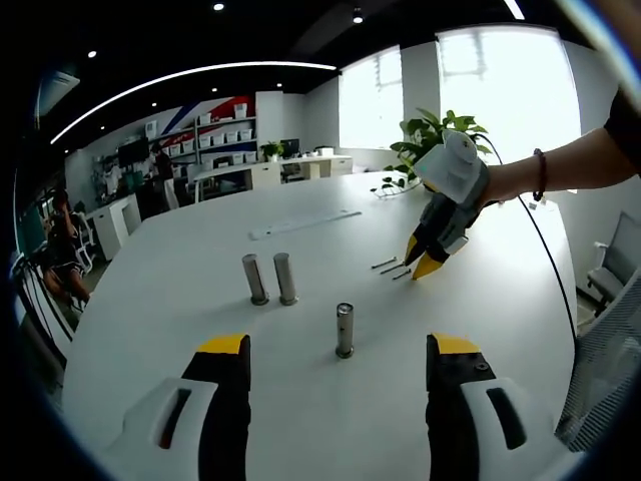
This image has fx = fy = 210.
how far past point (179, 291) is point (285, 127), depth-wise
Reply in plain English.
Compared with point (179, 291), point (285, 127) is farther from the lens by 470 centimetres.

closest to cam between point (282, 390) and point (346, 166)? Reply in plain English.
Between point (282, 390) and point (346, 166), the one closer to the camera is point (282, 390).

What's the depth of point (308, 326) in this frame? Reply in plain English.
Measured from the camera, point (308, 326) is 23 centimetres away.

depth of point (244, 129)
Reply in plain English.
The distance between the lens and point (244, 129) is 434 centimetres.

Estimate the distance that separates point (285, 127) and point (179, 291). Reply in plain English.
Going straight from point (285, 127) to point (179, 291) covers 576 centimetres.

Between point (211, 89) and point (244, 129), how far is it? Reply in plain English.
From point (244, 129) to point (211, 89) it is 151 centimetres.

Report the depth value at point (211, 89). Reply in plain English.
Judging by eye, point (211, 89) is 351 centimetres from the camera.

